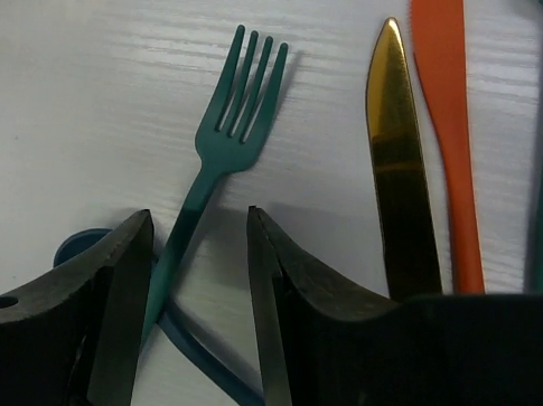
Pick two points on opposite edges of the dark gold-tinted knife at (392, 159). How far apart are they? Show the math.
Actual size ≈ 1.5 cm
Opposite edges: (372, 163), (423, 155)
Size in the image = √((423 − 372)² + (163 − 155)²) = 52 px
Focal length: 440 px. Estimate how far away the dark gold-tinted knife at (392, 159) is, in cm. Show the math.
Distance from the camera = focal length × actual size / size in the image = 440 × 1.5 / 52 = 12.7 cm
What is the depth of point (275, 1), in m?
0.14
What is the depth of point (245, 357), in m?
0.17
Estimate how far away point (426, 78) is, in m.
0.13
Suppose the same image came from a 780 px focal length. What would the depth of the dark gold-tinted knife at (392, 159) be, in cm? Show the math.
Distance from the camera = focal length × actual size / size in the image = 780 × 1.5 / 52 = 22.5 cm
